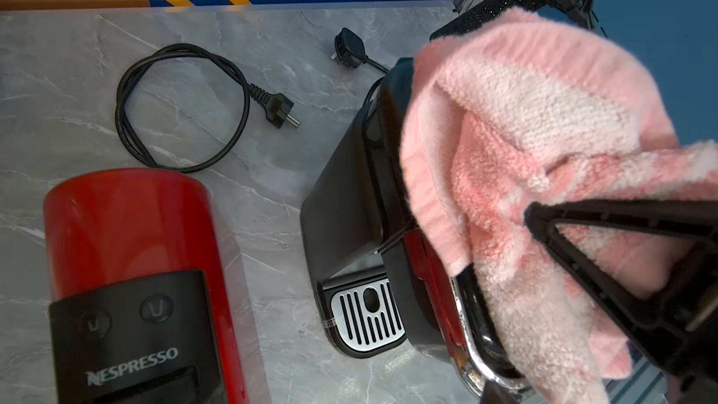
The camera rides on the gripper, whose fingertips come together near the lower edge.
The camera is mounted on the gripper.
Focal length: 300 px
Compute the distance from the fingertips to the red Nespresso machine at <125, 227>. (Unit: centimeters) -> 13.1
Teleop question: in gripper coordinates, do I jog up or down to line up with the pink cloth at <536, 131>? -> up
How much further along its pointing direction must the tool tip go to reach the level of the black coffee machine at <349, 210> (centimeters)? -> 15.7
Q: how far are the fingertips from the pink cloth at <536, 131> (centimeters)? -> 11.6
